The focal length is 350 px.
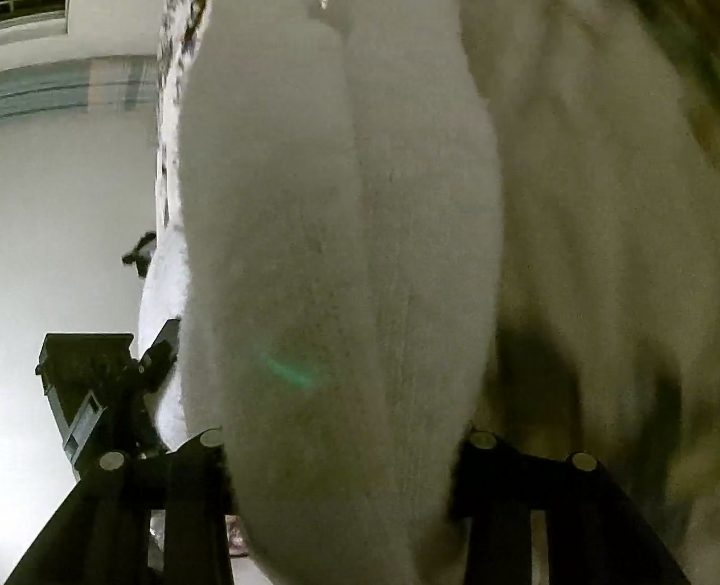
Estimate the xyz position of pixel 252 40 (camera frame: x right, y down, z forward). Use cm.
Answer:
(-3.9, -9.3, 10.0)

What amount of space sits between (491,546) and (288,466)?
51mm

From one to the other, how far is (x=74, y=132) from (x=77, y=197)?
0.468m

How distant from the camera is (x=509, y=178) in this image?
0.406ft

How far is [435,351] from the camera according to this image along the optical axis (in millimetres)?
96

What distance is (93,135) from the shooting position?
157.6 centimetres

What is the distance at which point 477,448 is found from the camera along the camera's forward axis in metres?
0.083

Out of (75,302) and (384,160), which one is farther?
(75,302)

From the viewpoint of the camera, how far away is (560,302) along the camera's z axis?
0.379ft

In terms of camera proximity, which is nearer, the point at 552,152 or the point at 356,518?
the point at 356,518

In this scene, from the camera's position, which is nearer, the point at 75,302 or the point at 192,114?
the point at 192,114

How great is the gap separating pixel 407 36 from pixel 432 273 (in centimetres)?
9.5

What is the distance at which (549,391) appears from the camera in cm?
12.1

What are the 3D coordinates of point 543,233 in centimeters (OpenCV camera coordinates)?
(6.9, -2.1, 11.7)

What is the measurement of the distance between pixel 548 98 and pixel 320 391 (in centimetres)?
12.7

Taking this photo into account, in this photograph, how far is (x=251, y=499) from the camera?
7.4 cm

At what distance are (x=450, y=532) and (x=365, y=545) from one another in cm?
2.5

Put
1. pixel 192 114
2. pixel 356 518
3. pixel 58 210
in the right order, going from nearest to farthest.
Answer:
1. pixel 356 518
2. pixel 192 114
3. pixel 58 210

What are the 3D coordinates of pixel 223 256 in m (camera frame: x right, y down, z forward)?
(-0.040, -0.010, 0.096)

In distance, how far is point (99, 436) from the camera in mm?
195

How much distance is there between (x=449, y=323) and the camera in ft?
0.325

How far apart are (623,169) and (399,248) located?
84mm

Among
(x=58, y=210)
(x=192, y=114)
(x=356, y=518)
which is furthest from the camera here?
(x=58, y=210)
